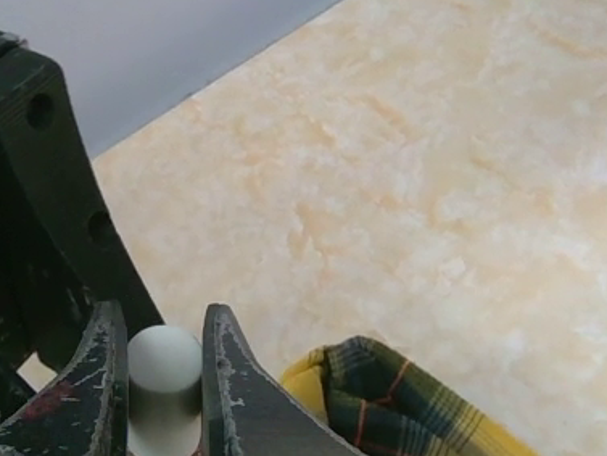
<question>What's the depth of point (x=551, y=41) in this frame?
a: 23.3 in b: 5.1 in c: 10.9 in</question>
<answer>a</answer>
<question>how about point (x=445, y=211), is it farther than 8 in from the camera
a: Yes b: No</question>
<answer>a</answer>
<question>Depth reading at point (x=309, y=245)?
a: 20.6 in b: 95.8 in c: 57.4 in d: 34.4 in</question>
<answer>a</answer>
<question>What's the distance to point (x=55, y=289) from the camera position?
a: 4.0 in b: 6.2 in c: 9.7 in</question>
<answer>b</answer>
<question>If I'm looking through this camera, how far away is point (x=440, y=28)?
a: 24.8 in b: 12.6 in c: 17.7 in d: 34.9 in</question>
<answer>a</answer>
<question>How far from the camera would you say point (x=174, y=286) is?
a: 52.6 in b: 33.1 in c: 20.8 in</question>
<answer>c</answer>
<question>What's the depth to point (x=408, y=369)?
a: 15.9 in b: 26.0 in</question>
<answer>a</answer>
